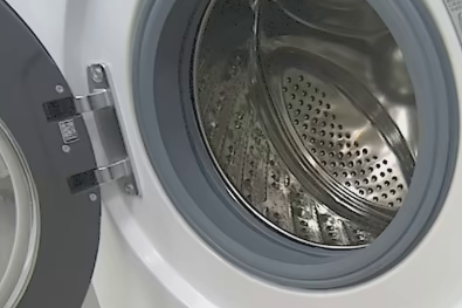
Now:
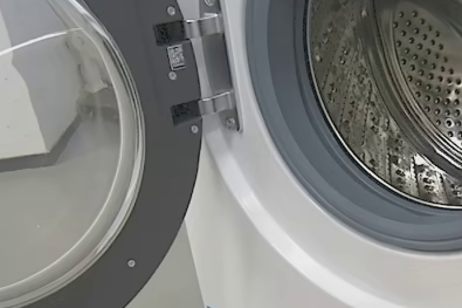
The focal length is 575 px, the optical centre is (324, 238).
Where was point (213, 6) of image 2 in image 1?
[101, 82]
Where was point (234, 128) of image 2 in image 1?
[133, 193]
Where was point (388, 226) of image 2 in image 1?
[290, 270]
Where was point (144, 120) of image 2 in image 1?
[37, 191]
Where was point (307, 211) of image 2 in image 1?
[211, 266]
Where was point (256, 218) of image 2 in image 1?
[164, 279]
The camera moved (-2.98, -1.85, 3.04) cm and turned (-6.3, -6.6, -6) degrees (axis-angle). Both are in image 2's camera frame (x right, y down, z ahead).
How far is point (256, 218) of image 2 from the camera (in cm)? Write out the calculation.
Same point in image 1: (164, 279)
Lens distortion: small
Corrected for the turn = (164, 279) rotated by (6.3, 6.6, 6) degrees = (233, 202)
Shift in x = 233 - 256 = -23 px
Pixels from centre = 233 - 324 = -91 px
Depth = (focal length * move right - pixels from centre * move ahead) / shift = (575 * (-2.98) - (-91) * 3.04) / (-23) = (-1713.5 - (-276.64)) / (-23) = -1436.86 / (-23) = 62.5 cm
